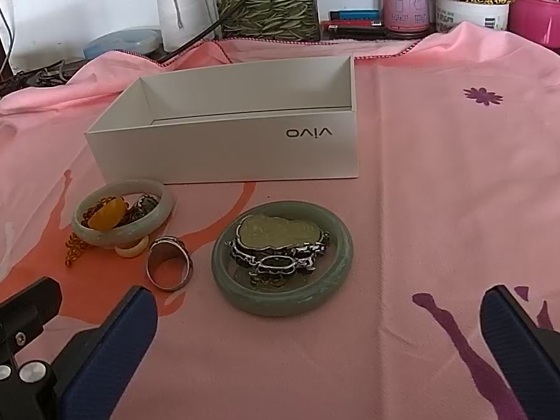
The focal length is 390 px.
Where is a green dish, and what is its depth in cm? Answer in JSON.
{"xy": [305, 294], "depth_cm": 16.8}
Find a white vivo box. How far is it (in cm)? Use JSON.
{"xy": [273, 119], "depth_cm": 22.2}
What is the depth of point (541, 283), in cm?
16.5
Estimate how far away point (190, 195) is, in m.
0.248
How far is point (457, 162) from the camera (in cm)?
24.6
